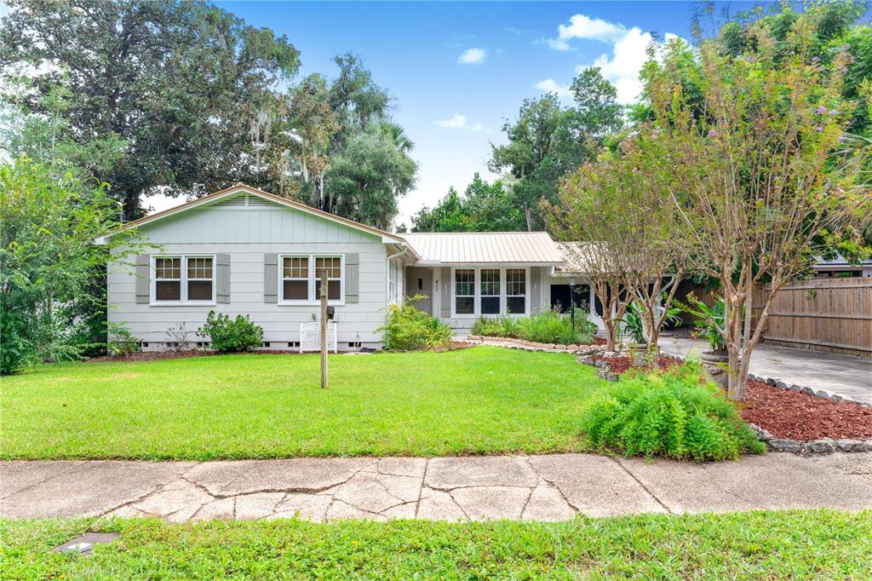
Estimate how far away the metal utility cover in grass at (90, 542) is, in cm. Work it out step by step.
Edges: (62, 552), (111, 532)
Actual size ≈ 30.7 cm
Size in the image = √((111 - 62)² + (552 - 532)²) = 53 px
Focal length ≈ 470 px
Distance = focal length · actual size / size in the image = 470 · 30.7 / 53 = 272.2 cm
